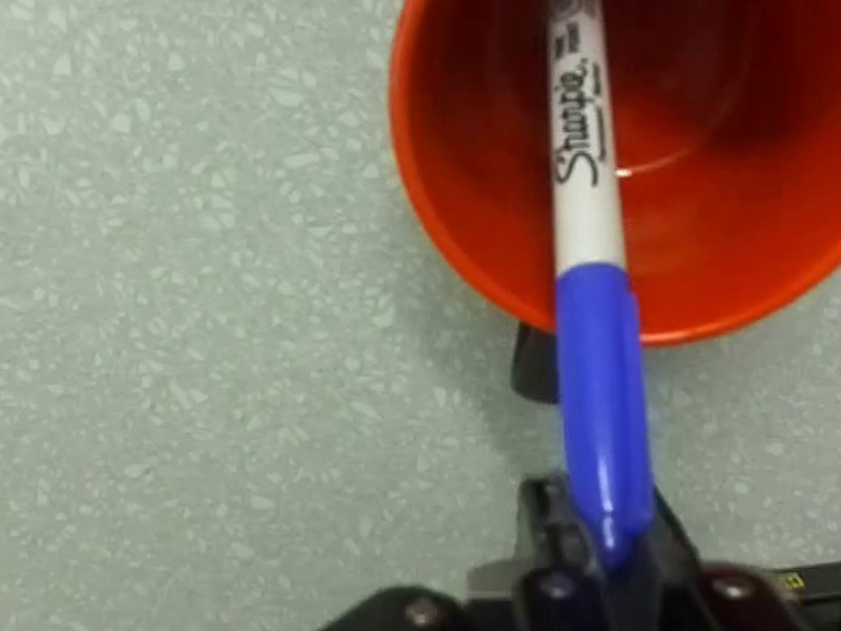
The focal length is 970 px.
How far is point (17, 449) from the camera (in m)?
0.317
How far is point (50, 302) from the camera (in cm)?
28.9
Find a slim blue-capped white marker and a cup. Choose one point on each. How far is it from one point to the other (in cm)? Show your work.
Slim blue-capped white marker: at (598, 332), depth ≈ 16.4 cm
Cup: at (774, 40), depth ≈ 20.3 cm
Offset across the image ≈ 7.9 cm
Depth offset = 20.3 − 16.4 = 3.9 cm
Total distance = √(offset across the image² + depth offset²) = √(7.9² + 3.9²) = 8.8 cm
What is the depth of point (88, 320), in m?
0.291
